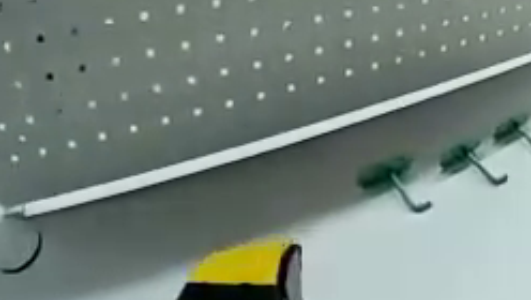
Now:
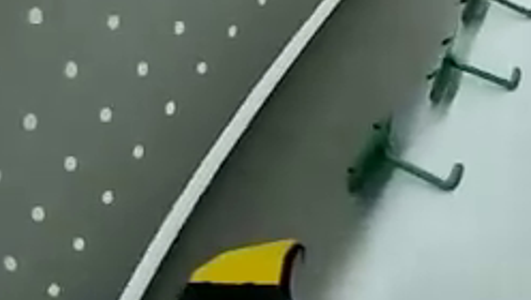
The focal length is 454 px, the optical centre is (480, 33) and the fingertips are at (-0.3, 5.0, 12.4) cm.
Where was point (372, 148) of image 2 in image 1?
[385, 168]
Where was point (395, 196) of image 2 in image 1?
[382, 201]
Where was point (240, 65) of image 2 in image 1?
[295, 107]
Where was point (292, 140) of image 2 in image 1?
[324, 156]
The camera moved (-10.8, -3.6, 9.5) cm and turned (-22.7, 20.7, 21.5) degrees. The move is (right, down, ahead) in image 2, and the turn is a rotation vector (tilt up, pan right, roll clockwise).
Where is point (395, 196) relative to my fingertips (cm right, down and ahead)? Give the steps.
In image 1: (382, 201)
Lens distortion: large, but it has little effect on this depth
With the camera's turn undone = (382, 201) rotated by (22.7, -20.7, -21.5) degrees = (249, 82)
Disparity in x = 249 - 395 = -146 px
Pixels from centre = 249 - 480 = -231 px
Depth = (focal length × move right - pixels from centre × move ahead) / disparity = (454 × (-10.8) - (-231) × 9.5) / (-146) = (-4903.2 - (-2194.5)) / (-146) = -2708.7 / (-146) = 18.6 cm
Right of the camera ≈ -3.7 cm
Down from the camera ≈ 7.1 cm
From the fingertips = (right, down, depth) - fingertips = (-3.7, 7.1, 18.6) - (-0.3, 5.0, 12.4) = (-3.4, 2.1, 6.2) cm
Would the fingertips close on that exact spot? no
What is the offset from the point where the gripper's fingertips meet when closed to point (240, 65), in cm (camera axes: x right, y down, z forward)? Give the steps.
In image 1: (295, 107)
Lens distortion: too large to triangulate
Depth ≈ 21.2 cm
Right of the camera ≈ -12.5 cm
Down from the camera ≈ 1.6 cm
From the fingertips = (right, down, depth) - fingertips = (-12.5, 1.6, 21.2) - (-0.3, 5.0, 12.4) = (-12.2, -3.4, 8.8) cm
Would the fingertips close on that exact spot? no
